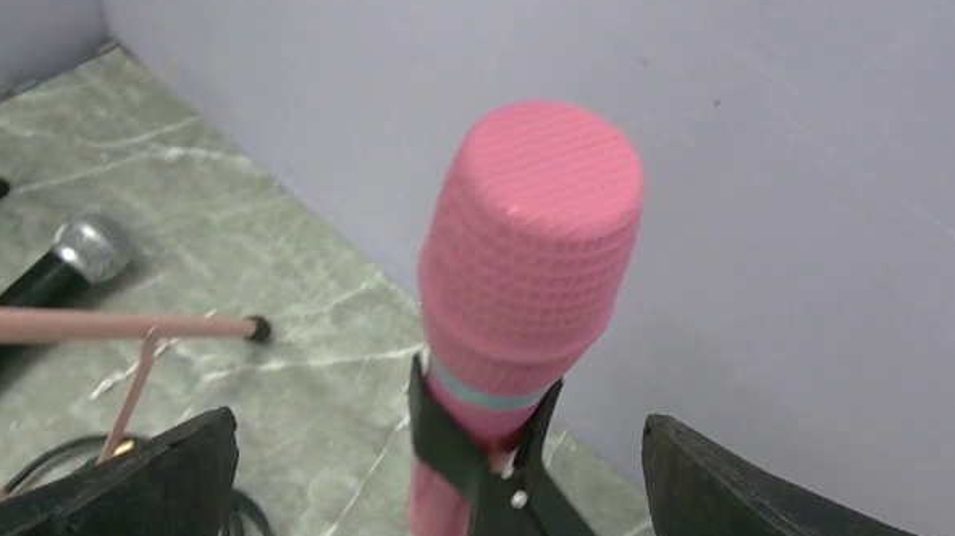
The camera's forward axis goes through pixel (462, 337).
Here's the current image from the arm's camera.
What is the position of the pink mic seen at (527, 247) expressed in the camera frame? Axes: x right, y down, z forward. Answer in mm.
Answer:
12, -16, 125
